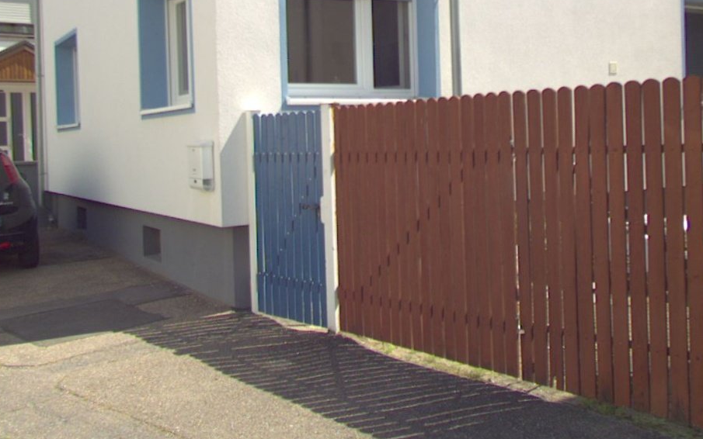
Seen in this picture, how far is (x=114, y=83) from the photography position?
9.15 meters

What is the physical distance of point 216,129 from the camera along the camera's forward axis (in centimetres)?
641

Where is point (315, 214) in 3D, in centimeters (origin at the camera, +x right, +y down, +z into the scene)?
(-27, -4, 590)

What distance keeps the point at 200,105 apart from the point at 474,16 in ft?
9.52

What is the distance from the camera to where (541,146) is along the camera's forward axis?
420cm

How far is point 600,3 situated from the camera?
853cm

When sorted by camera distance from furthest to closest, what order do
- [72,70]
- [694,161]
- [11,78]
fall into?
[11,78], [72,70], [694,161]

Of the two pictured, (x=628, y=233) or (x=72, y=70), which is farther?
(x=72, y=70)

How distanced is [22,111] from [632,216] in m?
16.3

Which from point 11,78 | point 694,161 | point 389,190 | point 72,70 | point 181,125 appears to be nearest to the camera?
point 694,161

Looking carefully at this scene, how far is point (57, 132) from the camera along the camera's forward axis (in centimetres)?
1226

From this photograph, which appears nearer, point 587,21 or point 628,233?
point 628,233

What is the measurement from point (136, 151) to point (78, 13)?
126 inches

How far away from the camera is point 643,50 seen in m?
8.98

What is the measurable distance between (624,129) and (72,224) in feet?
33.6

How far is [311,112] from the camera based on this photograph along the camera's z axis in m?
5.83

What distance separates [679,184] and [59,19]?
10.5 metres

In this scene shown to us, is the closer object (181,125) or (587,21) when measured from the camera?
(181,125)

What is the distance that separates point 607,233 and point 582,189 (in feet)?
0.91

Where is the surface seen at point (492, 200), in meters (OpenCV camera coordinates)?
(0.83, -0.11, 4.51)

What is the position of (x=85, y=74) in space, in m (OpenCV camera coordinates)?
(-3.60, -1.91, 10.42)

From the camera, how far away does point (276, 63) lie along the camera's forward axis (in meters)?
6.59

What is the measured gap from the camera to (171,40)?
8337mm
